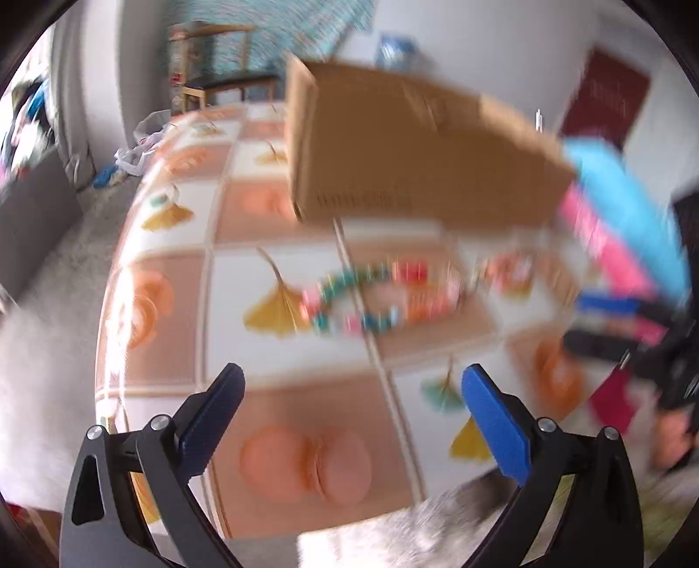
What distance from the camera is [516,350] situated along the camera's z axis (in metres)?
0.169

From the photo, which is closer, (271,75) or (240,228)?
(240,228)

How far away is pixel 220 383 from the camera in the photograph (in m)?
0.090

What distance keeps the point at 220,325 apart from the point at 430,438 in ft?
0.431

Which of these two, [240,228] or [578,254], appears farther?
[578,254]

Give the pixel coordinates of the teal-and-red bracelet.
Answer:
(350, 302)

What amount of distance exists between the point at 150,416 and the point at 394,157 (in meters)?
0.216

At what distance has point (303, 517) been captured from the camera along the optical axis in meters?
0.090

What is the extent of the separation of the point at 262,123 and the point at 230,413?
395mm

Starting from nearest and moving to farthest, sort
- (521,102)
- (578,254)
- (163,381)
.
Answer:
1. (163,381)
2. (578,254)
3. (521,102)

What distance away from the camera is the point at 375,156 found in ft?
0.536

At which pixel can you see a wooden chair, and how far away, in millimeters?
(227, 83), 782 millimeters

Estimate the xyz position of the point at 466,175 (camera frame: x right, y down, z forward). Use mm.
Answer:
(94, -96, 188)

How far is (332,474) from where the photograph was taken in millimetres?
105

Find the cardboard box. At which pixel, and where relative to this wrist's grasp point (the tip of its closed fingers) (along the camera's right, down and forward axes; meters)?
(415,153), offset (0.046, -0.133, 0.035)

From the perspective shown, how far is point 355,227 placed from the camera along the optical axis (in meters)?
0.211

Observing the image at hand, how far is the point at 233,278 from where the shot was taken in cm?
16.0

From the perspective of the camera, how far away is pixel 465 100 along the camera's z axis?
0.289 meters

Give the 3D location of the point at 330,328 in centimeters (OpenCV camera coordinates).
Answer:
(-1.1, 1.9, 15.4)

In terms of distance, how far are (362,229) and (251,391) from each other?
14.6 cm
